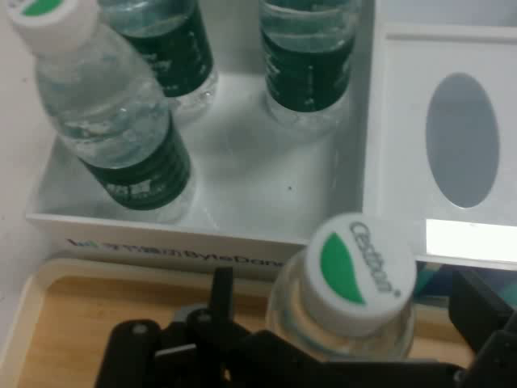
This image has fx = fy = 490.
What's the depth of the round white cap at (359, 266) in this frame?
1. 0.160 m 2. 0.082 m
1
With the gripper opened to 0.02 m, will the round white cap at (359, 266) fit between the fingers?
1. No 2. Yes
1
